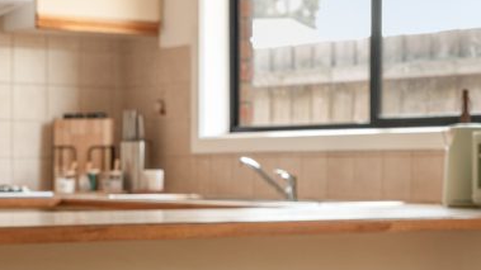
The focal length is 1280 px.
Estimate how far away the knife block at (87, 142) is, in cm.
577.3
